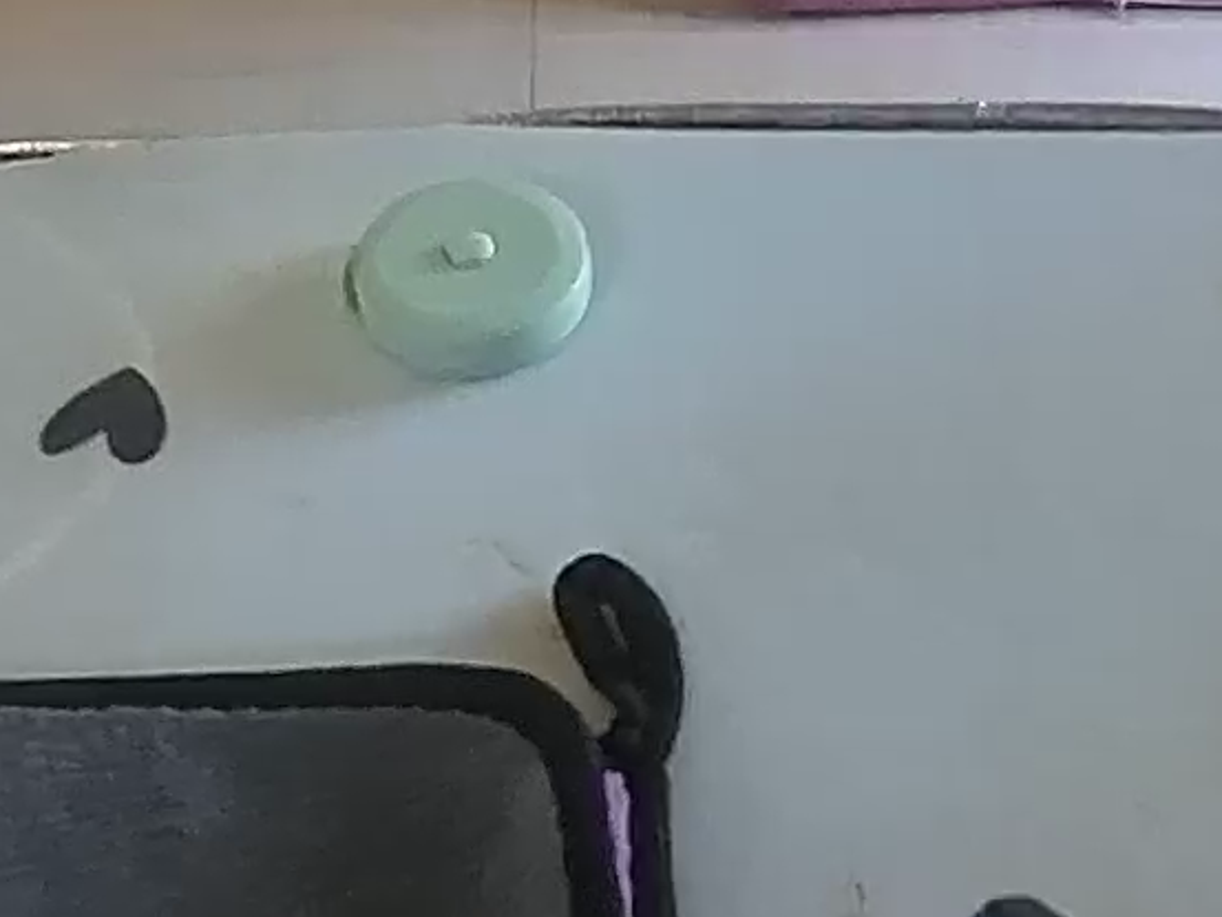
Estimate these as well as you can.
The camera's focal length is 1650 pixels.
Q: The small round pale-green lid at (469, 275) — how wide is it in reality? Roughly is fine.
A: 50 mm
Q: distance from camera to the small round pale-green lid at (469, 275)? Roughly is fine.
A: 334 mm
